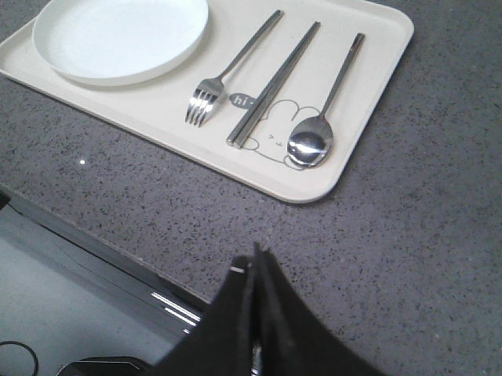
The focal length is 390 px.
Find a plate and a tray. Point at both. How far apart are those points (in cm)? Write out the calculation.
Plate: at (100, 42), depth ≈ 41.5 cm
Tray: at (149, 109), depth ≈ 36.5 cm
Offset in the image plane ≈ 10.3 cm
Depth offset = 41.5 - 36.5 = 5.0 cm
Distance = sqrt(offset in the image plane^2 + depth offset^2) = sqrt(10.3^2 + 5.0^2) = 11.4 cm
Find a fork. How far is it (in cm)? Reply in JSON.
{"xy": [209, 89], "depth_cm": 35.7}
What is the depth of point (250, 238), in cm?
29.3
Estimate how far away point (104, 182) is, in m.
0.325
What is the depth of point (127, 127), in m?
0.340
